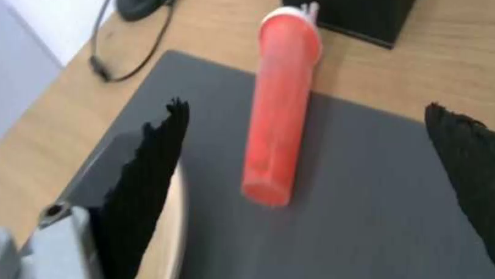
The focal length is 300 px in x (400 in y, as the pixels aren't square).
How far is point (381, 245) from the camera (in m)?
0.307
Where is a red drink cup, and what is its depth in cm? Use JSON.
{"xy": [291, 45], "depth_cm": 37.9}
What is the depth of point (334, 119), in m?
0.398
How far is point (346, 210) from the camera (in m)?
0.334
